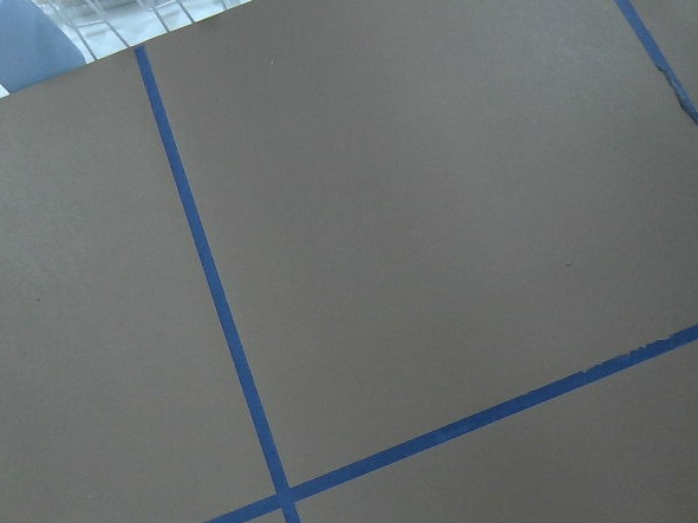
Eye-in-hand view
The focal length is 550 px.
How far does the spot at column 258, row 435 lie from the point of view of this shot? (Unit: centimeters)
40.8 cm from the camera.
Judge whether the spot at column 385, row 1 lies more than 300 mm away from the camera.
yes
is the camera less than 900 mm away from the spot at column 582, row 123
yes
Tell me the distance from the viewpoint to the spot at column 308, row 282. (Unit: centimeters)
Roughly 43.0 cm.
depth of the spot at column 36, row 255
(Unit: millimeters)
453 mm from the camera.
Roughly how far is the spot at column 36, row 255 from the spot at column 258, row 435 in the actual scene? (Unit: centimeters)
23.6 cm or so.
